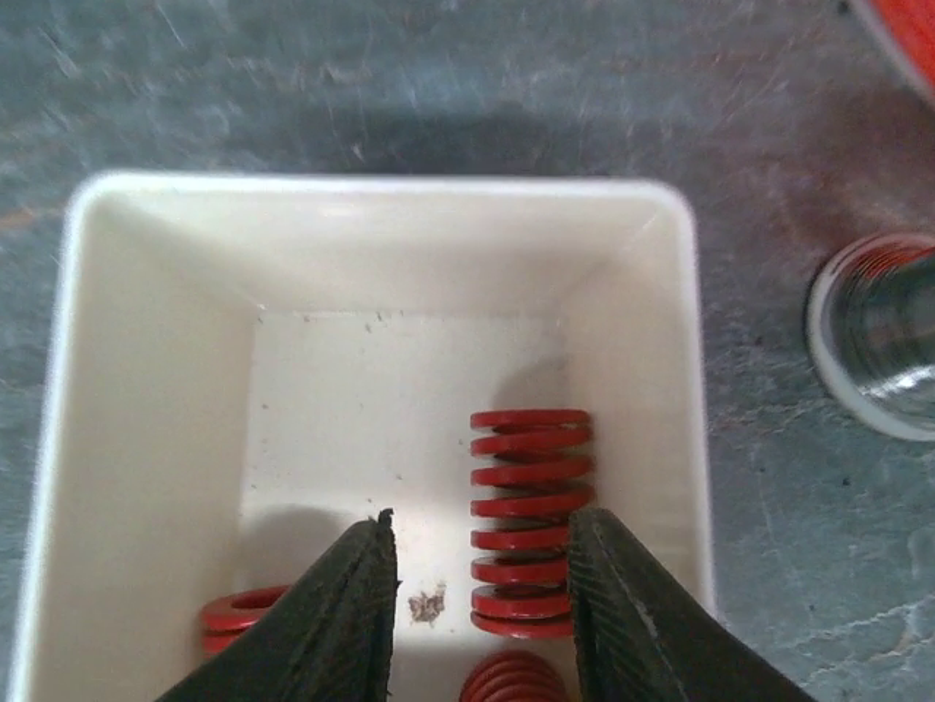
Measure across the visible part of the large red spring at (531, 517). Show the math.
True size ~ 5.2 cm
Edge pixels: (531, 410), (531, 636)
Apparent size = 636 - 410 = 226 px
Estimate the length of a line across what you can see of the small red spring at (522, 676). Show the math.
True size ~ 2.3 cm
Edge pixels: (469, 676), (558, 676)
Apparent size = 558 - 469 = 89 px
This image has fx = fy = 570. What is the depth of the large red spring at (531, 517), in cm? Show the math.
Distance from the camera = focal length * true size / apparent size = 570 * 5.2 / 226 = 13.1 cm
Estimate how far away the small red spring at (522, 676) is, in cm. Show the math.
Distance from the camera = focal length * true size / apparent size = 570 * 2.3 / 89 = 14.7 cm
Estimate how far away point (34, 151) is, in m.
0.171
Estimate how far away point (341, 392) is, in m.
0.160
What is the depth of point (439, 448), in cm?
15.8
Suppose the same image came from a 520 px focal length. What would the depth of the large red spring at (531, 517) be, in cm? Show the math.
Distance from the camera = focal length * true size / apparent size = 520 * 5.2 / 226 = 12.0 cm
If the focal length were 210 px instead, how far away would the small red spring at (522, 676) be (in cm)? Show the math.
Distance from the camera = focal length * true size / apparent size = 210 * 2.3 / 89 = 5.4 cm
